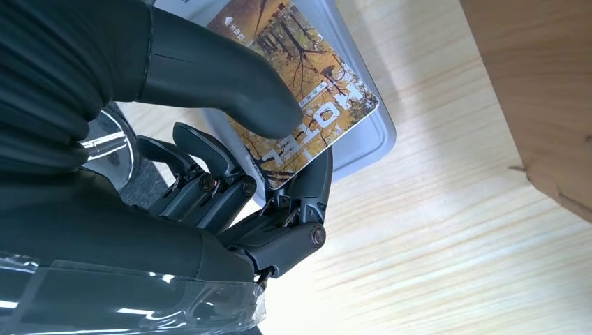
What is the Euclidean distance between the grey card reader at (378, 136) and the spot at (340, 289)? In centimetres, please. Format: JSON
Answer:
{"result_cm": 11.8}
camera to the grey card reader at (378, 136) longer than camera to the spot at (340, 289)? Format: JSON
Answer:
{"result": false}
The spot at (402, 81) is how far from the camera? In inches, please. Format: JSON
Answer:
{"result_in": 7.1}
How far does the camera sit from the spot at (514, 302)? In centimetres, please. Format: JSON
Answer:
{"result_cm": 20.8}
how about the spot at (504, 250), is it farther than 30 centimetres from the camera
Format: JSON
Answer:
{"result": false}
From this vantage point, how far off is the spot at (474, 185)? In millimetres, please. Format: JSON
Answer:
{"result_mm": 192}
